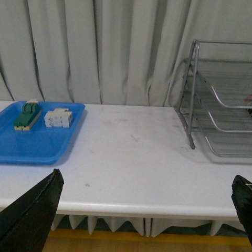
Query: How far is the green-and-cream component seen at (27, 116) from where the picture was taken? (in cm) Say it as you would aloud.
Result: sixty-six centimetres
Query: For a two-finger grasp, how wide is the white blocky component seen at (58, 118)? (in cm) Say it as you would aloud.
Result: nine centimetres
